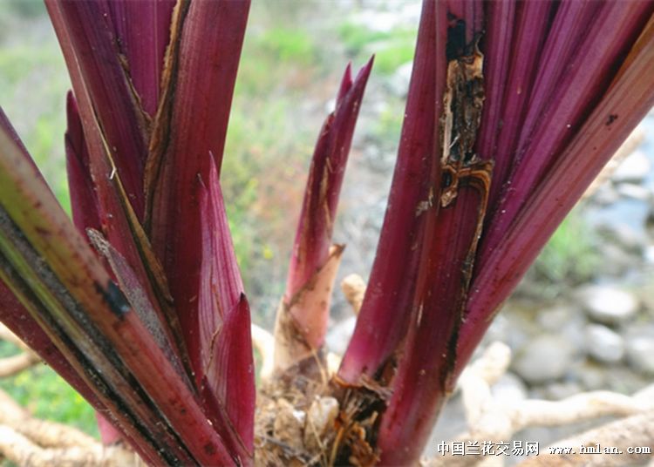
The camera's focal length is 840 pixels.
Guess how far the rock at (544, 359) is from the lens.
Options: 144.3 centimetres | 43.4 centimetres | 79.1 centimetres | 23.8 centimetres
Answer: 144.3 centimetres
Of the pebble at (608, 304) and the surface at (218, 116), which is a longer way from the camera?
Options: the pebble at (608, 304) | the surface at (218, 116)
Answer: the pebble at (608, 304)
Which is the far one, the surface at (44, 222) or the surface at (127, 123)?
Options: the surface at (127, 123) | the surface at (44, 222)
Answer: the surface at (127, 123)
How distant is the surface at (139, 362) from the pebble at (608, 304)?
Options: 121.2 centimetres | 78.2 centimetres
Answer: 121.2 centimetres
Work out how far the surface at (139, 362) is from the camera's viewpoint.
Options: 225.0 centimetres | 477.5 centimetres | 106.0 centimetres | 49.9 centimetres
Answer: 49.9 centimetres
